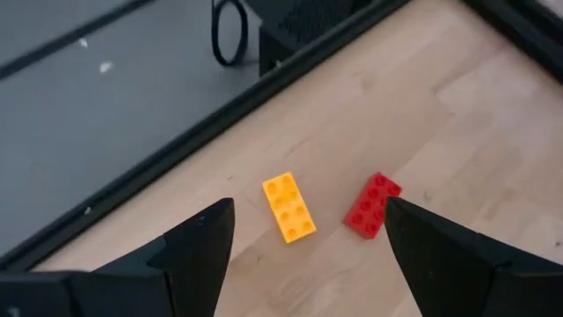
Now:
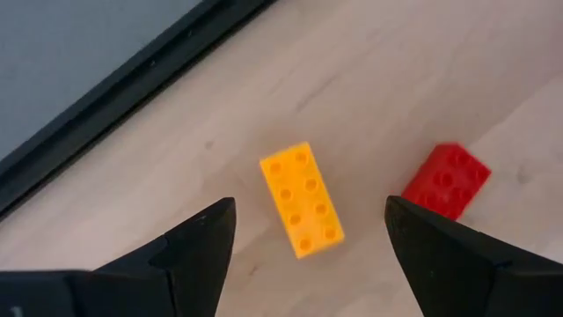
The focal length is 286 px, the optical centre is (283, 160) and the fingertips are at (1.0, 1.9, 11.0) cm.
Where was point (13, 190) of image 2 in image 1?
[98, 211]
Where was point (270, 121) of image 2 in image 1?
[267, 162]
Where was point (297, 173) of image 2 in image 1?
[284, 188]
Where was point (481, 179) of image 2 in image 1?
[396, 192]
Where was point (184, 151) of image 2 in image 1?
[214, 183]
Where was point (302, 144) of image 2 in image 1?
[287, 173]
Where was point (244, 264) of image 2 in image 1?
[251, 257]
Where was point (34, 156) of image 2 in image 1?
[119, 187]
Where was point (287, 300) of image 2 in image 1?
[281, 280]
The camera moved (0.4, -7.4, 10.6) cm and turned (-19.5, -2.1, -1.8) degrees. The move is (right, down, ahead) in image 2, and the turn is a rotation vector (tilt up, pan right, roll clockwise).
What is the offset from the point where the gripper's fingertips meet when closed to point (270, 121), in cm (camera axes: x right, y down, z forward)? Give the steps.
In image 1: (267, 162)
Lens distortion: small
Corrected for the turn = (267, 162) rotated by (19.5, 2.1, 1.8) degrees = (279, 61)
Shift in y = 61 − 121 = -60 px
Pixels from centre = 61 − 160 = -99 px
Depth = (focal length × move down − pixels from centre × move ahead) ÷ shift = (286 × (-7.4) − (-99) × 10.6) ÷ (-60) = (-2116.4 − (-1049.4)) ÷ (-60) = -1067 ÷ (-60) = 17.8 cm
Right of the camera = (x − centre x) × depth ÷ focal length = (270 − 283) × 17.8 ÷ 286 = -0.8 cm
Down from the camera = (y − centre y) × depth ÷ focal length = (121 − 160) × 17.8 ÷ 286 = -2.4 cm
Offset = (right, down, depth) − fingertips = (-0.8, -2.4, 17.8) − (1.0, 1.9, 11.0) = (-1.8, -4.3, 6.8) cm
Is that point where the fingertips would close? no
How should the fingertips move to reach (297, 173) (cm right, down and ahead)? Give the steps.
In image 1: (284, 188)
Lens distortion: small
Corrected for the turn = (284, 188) rotated by (19.5, 2.1, 1.8) degrees = (295, 89)
Shift in y = 89 − 173 = -84 px
Pixels from centre = 89 − 160 = -71 px
Depth = (focal length × move down − pixels from centre × move ahead) ÷ shift = (286 × (-7.4) − (-71) × 10.6) ÷ (-84) = (-2116.4 − (-752.6)) ÷ (-84) = -1363.8 ÷ (-84) = 16.2 cm
Right of the camera = (x − centre x) × depth ÷ focal length = (297 − 283) × 16.2 ÷ 286 = 0.8 cm
Down from the camera = (y − centre y) × depth ÷ focal length = (173 − 160) × 16.2 ÷ 286 = 0.7 cm
Offset = (right, down, depth) − fingertips = (0.8, 0.7, 16.2) − (1.0, 1.9, 11.0) = (-0.2, -1.2, 5.2) cm
Is that point where the fingertips would close? no
